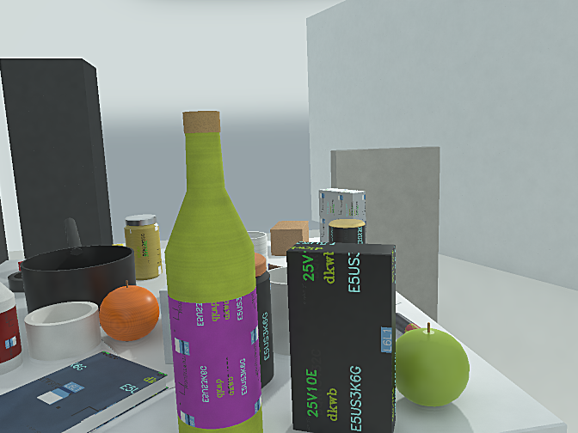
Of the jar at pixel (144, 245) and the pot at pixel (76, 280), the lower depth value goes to the pot.
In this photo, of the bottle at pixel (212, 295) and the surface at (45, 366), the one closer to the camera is the bottle at pixel (212, 295).
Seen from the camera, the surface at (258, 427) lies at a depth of 42.9 centimeters.
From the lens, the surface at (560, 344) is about 244.1 centimeters away.
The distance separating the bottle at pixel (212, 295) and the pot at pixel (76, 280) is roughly 41.7 centimeters.
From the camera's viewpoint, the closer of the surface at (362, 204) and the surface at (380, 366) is the surface at (380, 366).
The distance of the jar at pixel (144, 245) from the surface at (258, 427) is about 60.6 centimeters.
